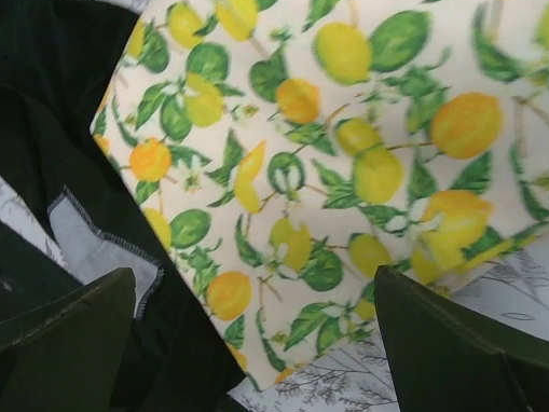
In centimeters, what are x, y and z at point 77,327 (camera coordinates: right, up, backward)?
(-4.7, -2.9, -9.8)

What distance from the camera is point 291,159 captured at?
190 mm

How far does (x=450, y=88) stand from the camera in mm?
145

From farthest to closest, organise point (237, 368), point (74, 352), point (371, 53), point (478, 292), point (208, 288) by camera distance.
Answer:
1. point (237, 368)
2. point (208, 288)
3. point (478, 292)
4. point (371, 53)
5. point (74, 352)

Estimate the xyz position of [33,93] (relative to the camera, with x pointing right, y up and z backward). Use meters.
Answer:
(-0.158, 0.074, -0.273)

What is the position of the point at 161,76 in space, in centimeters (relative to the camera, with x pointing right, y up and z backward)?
(-5.6, 6.4, -20.7)

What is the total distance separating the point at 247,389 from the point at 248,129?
0.530 ft

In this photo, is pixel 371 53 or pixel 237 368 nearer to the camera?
pixel 371 53

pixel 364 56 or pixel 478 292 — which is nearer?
pixel 364 56

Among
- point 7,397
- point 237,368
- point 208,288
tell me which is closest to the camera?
point 7,397

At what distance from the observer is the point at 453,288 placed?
0.168 metres

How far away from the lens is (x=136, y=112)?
8.49 inches

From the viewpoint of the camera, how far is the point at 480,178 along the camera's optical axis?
150 mm

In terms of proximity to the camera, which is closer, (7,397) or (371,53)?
(7,397)

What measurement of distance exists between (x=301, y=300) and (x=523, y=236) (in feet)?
0.299

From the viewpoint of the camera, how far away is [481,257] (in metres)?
0.153

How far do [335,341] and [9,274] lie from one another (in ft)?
1.111

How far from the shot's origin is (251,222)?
0.198 m

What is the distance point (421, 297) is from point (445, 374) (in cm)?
2.3

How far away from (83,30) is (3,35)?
98mm

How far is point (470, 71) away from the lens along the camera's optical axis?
14.0 cm

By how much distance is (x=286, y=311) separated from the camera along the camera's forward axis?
0.192 meters

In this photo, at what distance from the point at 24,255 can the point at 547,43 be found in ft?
1.288
